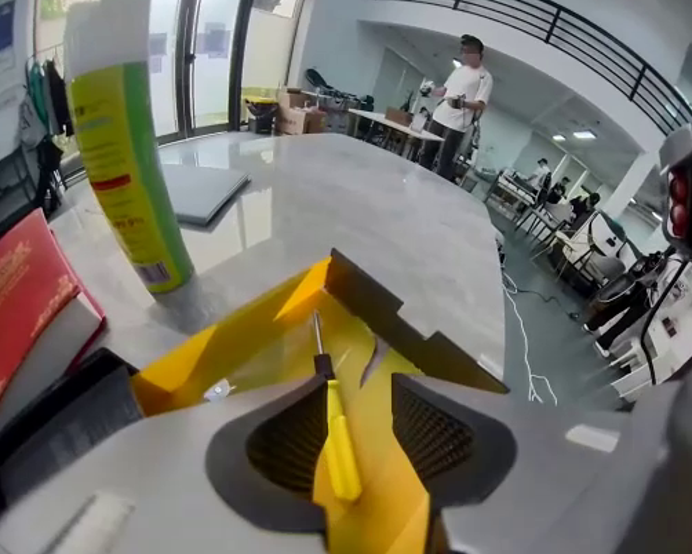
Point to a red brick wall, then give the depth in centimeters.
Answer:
This photo doesn't show any red brick wall.
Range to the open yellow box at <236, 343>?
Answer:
15.4 cm
